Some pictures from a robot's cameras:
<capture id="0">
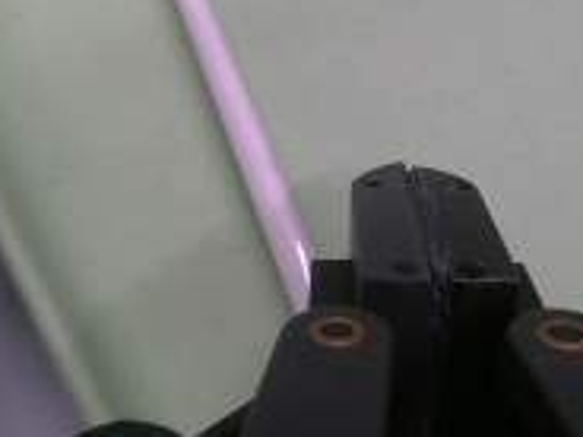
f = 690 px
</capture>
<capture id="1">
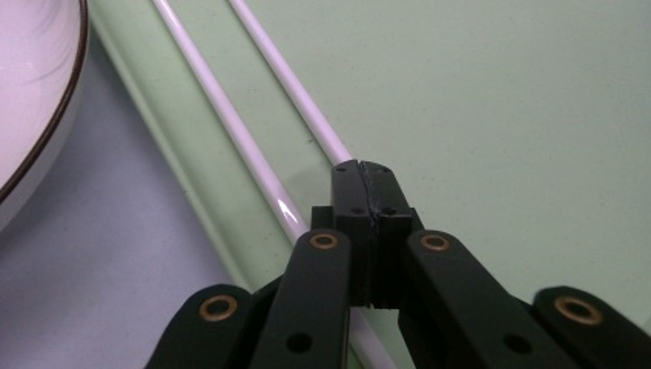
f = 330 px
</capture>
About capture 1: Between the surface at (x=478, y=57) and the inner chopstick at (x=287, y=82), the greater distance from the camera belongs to the surface at (x=478, y=57).
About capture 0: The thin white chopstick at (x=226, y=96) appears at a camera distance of 13cm.
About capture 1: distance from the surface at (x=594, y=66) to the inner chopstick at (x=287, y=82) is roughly 16cm
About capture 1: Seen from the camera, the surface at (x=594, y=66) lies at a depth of 17cm.
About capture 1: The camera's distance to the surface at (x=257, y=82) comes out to 13cm.
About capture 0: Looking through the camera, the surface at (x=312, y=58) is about 13cm away.
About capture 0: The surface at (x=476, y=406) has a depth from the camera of 8cm.
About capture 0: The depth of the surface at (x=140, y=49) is 13cm.
